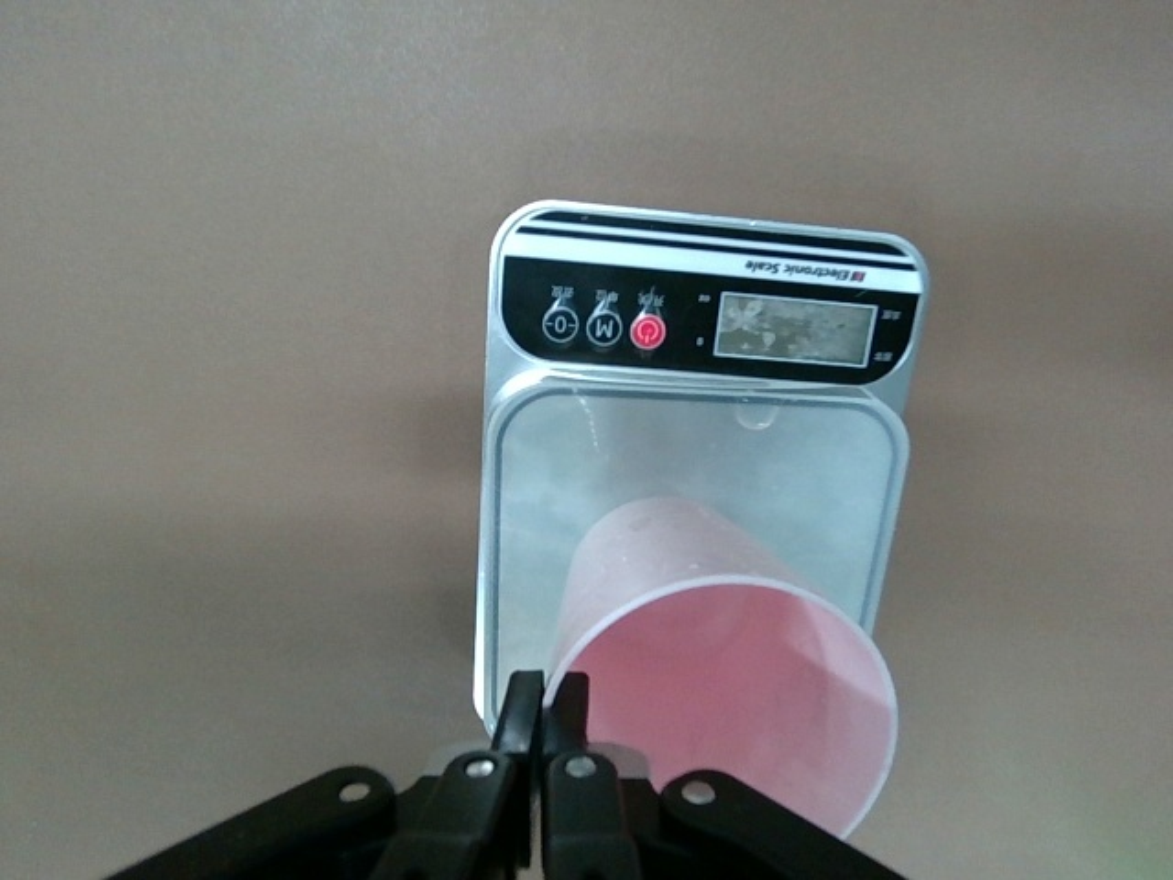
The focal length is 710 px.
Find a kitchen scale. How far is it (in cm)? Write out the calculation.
Location: (719, 362)
Edges: (484, 464), (903, 478)
Apparent size = sqrt((903 - 484)**2 + (478 - 464)**2) = 419 px
Real size ~ 14.3 cm
Distance from the camera = focal length * real size / apparent size = 710 * 14.3 / 419 = 24.2 cm
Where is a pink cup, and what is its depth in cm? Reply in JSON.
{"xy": [723, 668], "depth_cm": 21.5}
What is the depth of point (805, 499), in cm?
24.5
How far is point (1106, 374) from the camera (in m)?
0.27
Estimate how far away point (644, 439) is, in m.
0.24
